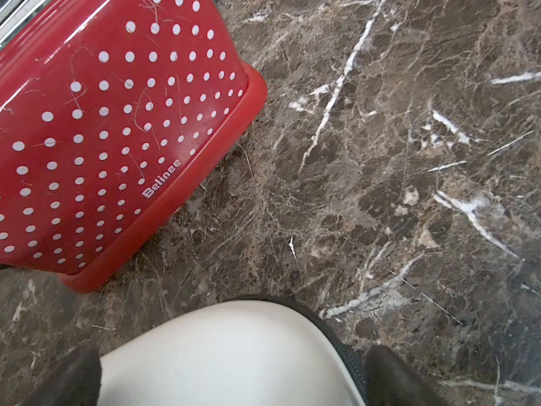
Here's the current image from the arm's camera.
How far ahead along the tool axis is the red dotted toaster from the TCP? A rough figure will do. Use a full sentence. The axial distance from the jaws to the red dotted toaster is 13 cm.
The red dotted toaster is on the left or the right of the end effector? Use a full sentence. Compared with the jaws, the red dotted toaster is off to the left.
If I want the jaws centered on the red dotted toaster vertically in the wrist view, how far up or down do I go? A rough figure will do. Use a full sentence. Measured in the wrist cam image, the red dotted toaster's vertical distance from the end effector's aim line is 4 cm up.
